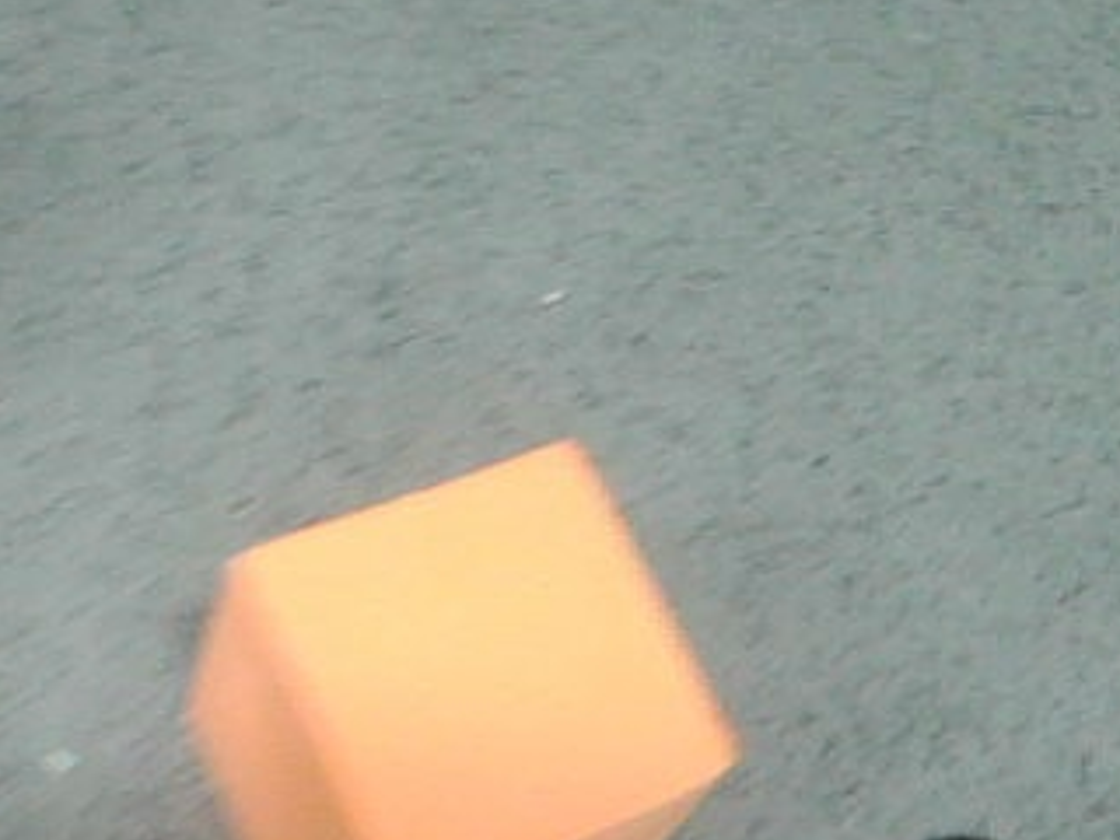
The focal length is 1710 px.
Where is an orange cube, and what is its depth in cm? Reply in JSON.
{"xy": [453, 705], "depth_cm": 24.9}
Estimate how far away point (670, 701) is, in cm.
25.6
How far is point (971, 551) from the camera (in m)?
0.36
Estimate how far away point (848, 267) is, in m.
0.39
